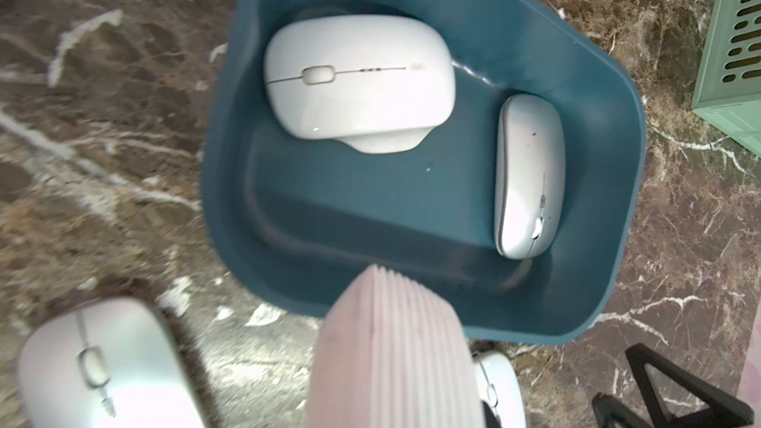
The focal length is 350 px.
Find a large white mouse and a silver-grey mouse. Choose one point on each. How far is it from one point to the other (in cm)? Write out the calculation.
Large white mouse: pixel (359, 73), depth ≈ 18.0 cm
Silver-grey mouse: pixel (112, 408), depth ≈ 15.5 cm
Difference in the image plane ≈ 18.2 cm
Depth difference = 18.0 − 15.5 = 2.5 cm
Total distance = √(difference in the image plane² + depth difference²) = √(18.2² + 2.5²) = 18.4 cm
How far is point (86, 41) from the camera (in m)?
0.155
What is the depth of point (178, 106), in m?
0.173
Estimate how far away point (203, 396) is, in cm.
19.3
